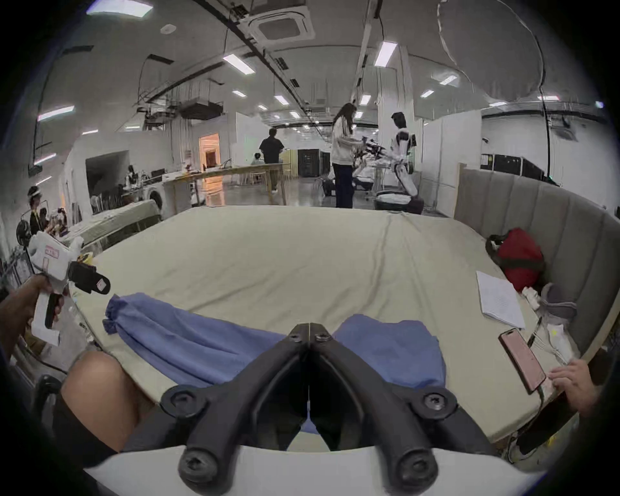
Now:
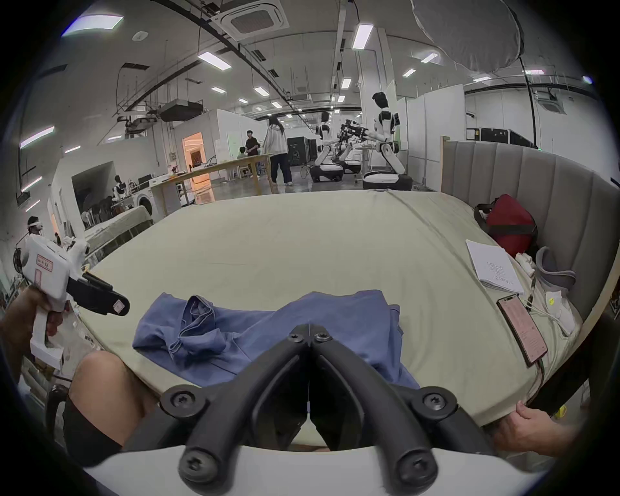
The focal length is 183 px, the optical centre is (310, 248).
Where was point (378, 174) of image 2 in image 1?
[391, 194]
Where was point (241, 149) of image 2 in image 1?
[256, 155]
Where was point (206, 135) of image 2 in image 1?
[223, 137]
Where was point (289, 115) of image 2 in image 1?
[306, 126]
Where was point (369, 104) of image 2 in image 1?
[386, 123]
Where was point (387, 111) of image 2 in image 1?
[405, 131]
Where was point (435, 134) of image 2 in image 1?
[451, 159]
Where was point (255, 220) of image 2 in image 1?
[269, 231]
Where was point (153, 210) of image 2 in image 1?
[163, 204]
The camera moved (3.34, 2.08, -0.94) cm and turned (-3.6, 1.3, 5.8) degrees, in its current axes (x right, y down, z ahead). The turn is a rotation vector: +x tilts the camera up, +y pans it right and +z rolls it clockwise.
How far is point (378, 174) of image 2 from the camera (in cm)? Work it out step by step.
In image 1: (391, 194)
Lens distortion: too large to triangulate
Depth ≈ 230.7 cm
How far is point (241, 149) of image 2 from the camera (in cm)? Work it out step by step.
In image 1: (256, 155)
Lens distortion: too large to triangulate
Depth ≈ 558.3 cm
